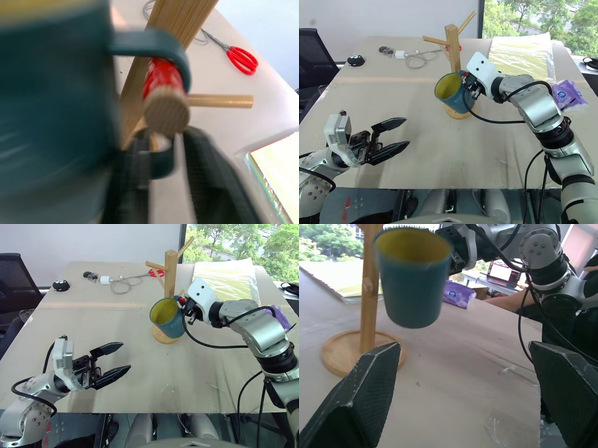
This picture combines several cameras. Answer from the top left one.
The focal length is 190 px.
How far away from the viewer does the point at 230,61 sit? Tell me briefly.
Somewhere near 39.4 cm.
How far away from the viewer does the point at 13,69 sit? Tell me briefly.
Somewhere near 5.2 cm.
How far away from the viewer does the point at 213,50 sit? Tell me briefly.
Somewhere near 39.5 cm.
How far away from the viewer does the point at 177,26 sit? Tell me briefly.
Somewhere near 8.8 cm.
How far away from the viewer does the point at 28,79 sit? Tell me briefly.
Somewhere near 5.5 cm.
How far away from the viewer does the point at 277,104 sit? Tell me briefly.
Somewhere near 36.7 cm.
